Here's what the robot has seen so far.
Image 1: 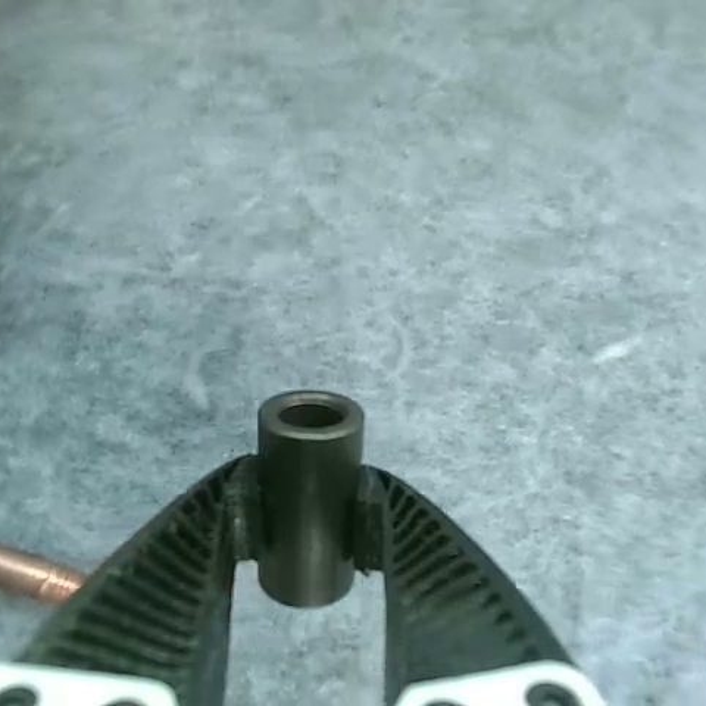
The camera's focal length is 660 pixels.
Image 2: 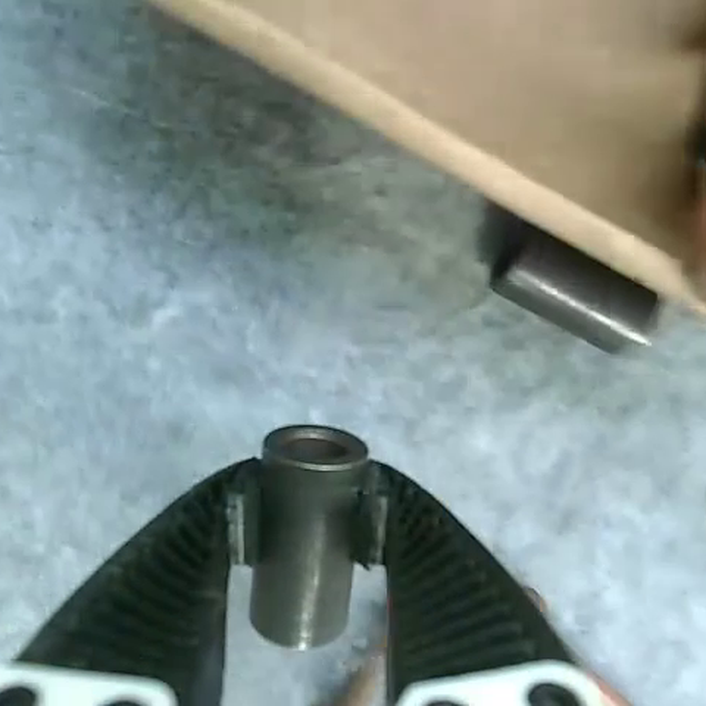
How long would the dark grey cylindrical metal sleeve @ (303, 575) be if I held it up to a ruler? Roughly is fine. Approximately 4 cm.
